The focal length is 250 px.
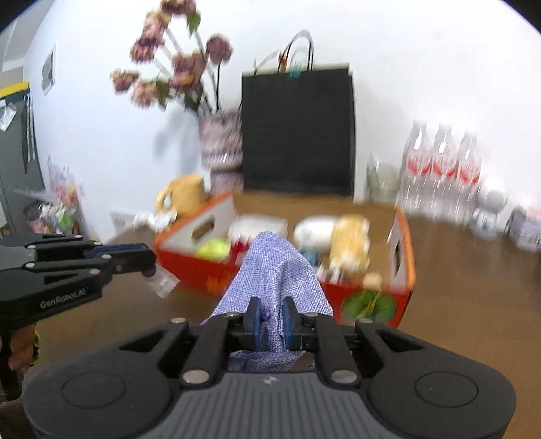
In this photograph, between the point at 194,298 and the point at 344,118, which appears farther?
the point at 344,118

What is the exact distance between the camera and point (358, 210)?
422mm

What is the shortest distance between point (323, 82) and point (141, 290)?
506 mm

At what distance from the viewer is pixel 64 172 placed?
1308 mm

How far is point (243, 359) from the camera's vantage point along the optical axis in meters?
0.13

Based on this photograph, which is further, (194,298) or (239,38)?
(239,38)

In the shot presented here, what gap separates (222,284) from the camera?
30.8cm

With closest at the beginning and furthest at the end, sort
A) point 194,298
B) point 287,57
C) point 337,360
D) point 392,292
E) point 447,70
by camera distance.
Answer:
point 337,360 → point 392,292 → point 194,298 → point 447,70 → point 287,57

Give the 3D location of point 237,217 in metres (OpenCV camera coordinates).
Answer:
(-0.073, -0.052, 0.531)

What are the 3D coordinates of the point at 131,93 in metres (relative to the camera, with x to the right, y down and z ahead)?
(-0.575, -0.608, 0.774)

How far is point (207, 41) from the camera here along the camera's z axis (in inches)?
15.63

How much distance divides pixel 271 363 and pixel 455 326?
0.861 ft

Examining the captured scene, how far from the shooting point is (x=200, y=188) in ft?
1.99

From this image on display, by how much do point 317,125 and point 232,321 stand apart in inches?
18.71

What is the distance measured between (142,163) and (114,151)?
0.761 ft

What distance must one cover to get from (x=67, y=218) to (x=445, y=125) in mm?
1979

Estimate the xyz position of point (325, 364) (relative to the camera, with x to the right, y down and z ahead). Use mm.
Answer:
(14, 33, 61)

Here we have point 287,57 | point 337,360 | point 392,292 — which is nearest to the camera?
point 337,360

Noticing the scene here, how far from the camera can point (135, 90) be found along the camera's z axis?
0.45 metres

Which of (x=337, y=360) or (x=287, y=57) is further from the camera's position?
(x=287, y=57)

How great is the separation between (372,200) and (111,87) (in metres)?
1.16

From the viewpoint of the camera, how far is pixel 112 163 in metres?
1.01

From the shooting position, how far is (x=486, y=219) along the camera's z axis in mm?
429
